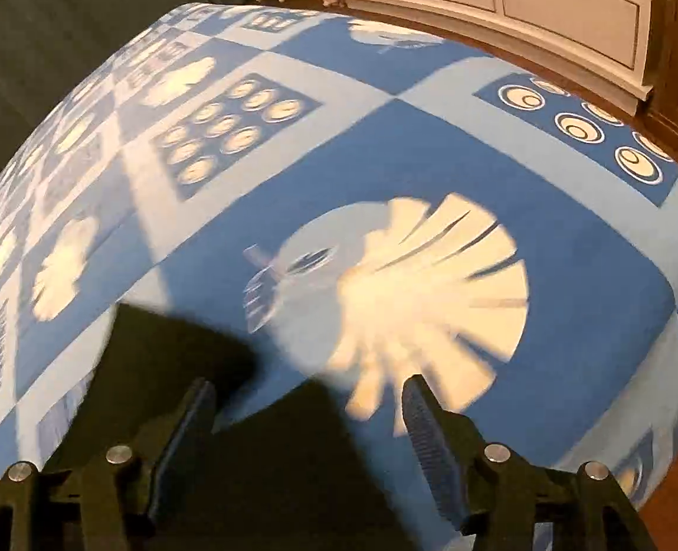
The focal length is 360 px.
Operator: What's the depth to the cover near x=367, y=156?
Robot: 25.4 cm
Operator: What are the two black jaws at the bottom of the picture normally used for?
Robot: Gripping objects
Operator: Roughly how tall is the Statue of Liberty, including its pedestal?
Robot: About 93 metres
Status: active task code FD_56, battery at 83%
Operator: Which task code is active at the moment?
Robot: FD_56
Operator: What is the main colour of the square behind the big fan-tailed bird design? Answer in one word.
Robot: Blue
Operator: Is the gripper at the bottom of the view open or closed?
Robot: Open
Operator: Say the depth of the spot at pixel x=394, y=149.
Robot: 25.1 cm
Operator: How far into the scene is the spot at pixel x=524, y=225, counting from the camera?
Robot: 19.1 cm
